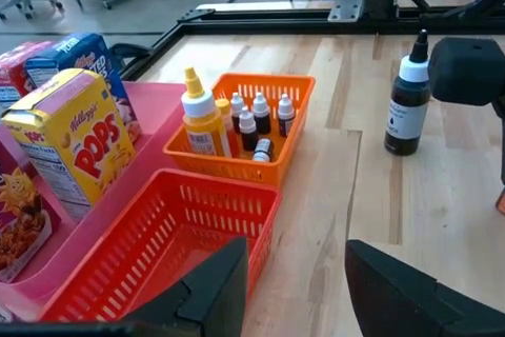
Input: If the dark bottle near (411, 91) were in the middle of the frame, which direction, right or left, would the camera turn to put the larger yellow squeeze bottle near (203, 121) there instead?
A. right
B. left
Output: B
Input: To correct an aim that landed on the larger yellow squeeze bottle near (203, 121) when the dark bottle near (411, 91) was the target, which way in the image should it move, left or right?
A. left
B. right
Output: B
